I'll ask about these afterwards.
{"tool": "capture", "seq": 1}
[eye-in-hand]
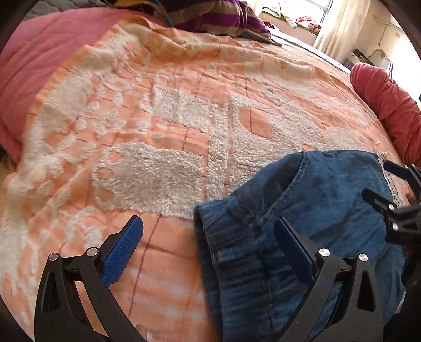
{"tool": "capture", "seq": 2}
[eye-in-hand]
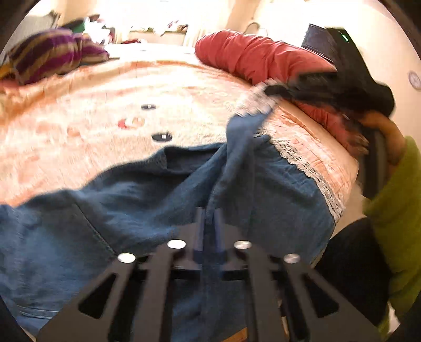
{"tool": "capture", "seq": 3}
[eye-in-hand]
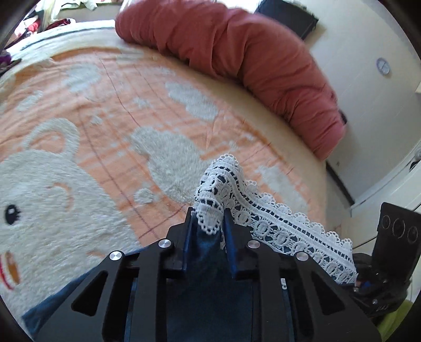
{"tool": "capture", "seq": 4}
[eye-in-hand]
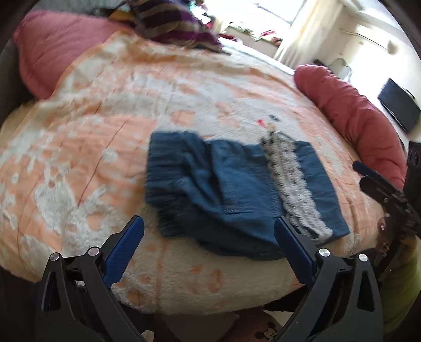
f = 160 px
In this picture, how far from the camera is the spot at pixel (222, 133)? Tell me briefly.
Maybe 28.7 cm.
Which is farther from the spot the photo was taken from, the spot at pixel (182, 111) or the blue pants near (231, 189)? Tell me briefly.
Probably the spot at pixel (182, 111).
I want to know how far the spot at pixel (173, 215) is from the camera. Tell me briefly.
14.0 cm, roughly.
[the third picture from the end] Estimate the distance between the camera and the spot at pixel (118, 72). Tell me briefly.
Estimated at 39.9 cm.
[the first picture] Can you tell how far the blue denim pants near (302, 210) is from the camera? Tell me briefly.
The blue denim pants near (302, 210) sit about 12.0 cm away.
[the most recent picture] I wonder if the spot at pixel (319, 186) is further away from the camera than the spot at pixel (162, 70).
no
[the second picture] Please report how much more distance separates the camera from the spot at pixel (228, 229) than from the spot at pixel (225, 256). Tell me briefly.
Depth difference is 2.1 cm.
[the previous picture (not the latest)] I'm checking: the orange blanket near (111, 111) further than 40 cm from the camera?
no
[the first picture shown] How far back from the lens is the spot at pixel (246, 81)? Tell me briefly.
It's 25.7 cm away.
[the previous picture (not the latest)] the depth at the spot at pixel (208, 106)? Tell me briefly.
That's 33.4 cm.
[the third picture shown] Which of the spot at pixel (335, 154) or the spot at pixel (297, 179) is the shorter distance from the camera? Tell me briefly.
Closer: the spot at pixel (297, 179)
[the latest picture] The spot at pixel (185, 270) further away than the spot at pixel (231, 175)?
no
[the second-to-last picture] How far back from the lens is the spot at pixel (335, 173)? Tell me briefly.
Depth: 190.9 cm.
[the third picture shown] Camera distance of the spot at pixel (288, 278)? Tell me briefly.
The depth is 6.1 cm.
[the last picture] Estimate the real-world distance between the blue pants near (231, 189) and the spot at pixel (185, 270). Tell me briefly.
Straight line: 9.5 cm.
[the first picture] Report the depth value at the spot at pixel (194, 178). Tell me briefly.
About 14.7 cm.
